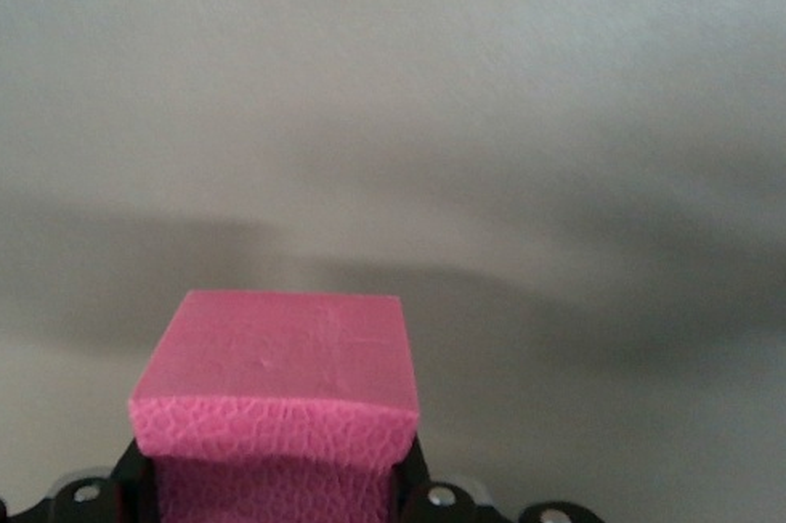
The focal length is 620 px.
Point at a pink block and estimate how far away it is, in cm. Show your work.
Position in the image: (273, 403)
Edge pixels: (140, 447), (409, 447)
Apparent size = 409 - 140 = 269 px
Actual size: about 5.7 cm
Depth = focal length * actual size / apparent size = 620 * 5.7 / 269 = 13.1 cm
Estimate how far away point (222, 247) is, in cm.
25.7
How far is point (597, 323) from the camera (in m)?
0.27
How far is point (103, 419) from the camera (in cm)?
28.1
